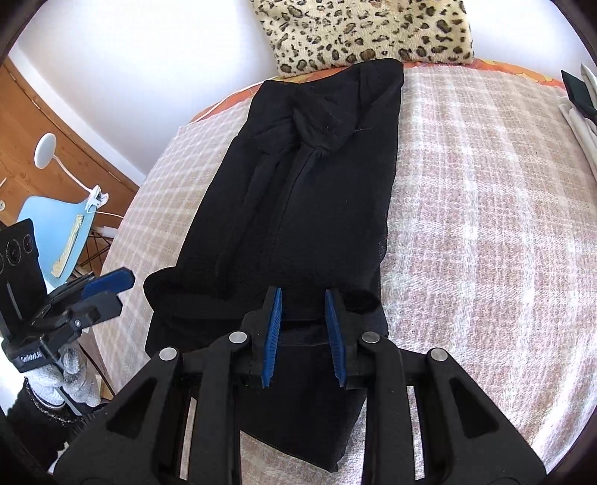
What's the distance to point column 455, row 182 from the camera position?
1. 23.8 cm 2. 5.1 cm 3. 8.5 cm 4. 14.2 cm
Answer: 4
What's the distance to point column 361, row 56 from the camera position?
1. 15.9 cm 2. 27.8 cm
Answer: 2
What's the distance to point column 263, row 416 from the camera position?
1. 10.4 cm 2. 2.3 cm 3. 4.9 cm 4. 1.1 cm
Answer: 1
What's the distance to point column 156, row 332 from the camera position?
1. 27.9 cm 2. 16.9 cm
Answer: 2
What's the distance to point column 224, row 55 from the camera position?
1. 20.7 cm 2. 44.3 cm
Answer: 2
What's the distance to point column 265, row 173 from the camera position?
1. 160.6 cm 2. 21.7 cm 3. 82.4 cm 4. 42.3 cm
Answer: 2
